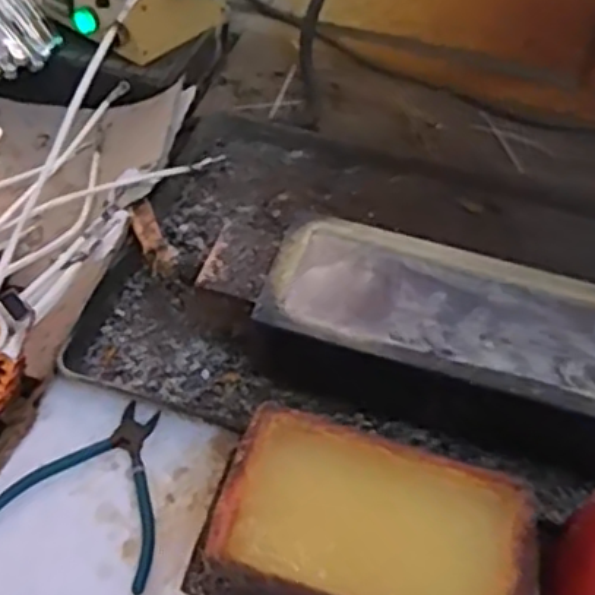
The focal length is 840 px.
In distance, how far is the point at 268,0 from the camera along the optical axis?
1.105 meters

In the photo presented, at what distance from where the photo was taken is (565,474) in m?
0.660

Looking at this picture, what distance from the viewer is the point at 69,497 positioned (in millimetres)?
622

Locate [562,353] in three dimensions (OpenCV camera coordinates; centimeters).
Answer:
(20.3, 4.2, 66.6)

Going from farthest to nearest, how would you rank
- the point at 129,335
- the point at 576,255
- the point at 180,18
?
1. the point at 180,18
2. the point at 576,255
3. the point at 129,335

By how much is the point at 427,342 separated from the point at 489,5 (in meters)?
0.552

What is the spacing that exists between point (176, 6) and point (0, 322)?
46.1cm

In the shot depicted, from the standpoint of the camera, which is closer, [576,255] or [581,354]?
[581,354]

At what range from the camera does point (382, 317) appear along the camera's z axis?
26.60 inches

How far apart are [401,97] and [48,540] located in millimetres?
696

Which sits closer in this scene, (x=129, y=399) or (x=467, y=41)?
(x=129, y=399)

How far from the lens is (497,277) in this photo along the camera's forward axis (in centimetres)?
72.3

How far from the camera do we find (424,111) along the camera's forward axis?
40.98 inches

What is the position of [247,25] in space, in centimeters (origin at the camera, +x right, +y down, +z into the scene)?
(-6.7, -36.8, 111.6)

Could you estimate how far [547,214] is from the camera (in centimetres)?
91.2

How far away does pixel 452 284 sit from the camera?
70.5 centimetres

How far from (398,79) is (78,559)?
0.729 meters

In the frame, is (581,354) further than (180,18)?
No

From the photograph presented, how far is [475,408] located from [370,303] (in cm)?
11.4

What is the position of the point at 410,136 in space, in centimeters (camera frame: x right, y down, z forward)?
(13.3, -19.2, 100.3)

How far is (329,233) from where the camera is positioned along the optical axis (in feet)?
2.409

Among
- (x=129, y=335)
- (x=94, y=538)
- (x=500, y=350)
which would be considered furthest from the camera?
(x=129, y=335)

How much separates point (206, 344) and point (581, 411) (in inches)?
12.07
